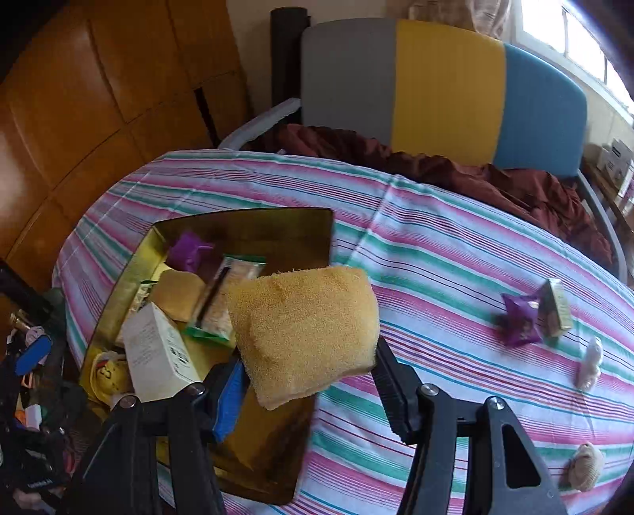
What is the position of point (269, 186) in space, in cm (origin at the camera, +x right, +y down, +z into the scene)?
(-7.3, -15.5, 39.3)

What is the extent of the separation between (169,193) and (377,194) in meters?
0.44

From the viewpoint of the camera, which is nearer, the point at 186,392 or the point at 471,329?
the point at 186,392

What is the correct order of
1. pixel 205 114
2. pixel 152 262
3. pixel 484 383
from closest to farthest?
pixel 484 383 → pixel 152 262 → pixel 205 114

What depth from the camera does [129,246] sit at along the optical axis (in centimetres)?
37.6

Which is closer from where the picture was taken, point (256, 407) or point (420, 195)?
point (256, 407)

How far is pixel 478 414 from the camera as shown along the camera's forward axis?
64 mm

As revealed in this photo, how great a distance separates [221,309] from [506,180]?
59.5 centimetres

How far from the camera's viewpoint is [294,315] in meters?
0.10

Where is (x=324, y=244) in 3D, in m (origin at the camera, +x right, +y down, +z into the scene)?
(0.015, -0.039, 0.291)

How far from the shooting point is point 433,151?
2.307ft

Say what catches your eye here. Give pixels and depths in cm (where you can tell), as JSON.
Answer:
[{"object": "gold tin", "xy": [274, 448], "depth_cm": 17.4}, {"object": "purple packet", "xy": [519, 321], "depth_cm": 18.4}, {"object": "white bag", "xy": [591, 363]}, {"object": "yellow sponge", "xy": [305, 329], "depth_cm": 10.3}, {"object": "small green box", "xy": [557, 309]}, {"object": "striped tablecloth", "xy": [436, 246], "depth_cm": 27.7}]

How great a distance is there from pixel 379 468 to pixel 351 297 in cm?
16.1

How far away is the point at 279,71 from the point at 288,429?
3.912ft

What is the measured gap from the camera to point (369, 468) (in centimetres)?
15.2

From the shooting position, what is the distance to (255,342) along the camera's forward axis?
0.328ft

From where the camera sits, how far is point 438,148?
687 mm

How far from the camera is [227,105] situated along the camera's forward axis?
998 millimetres
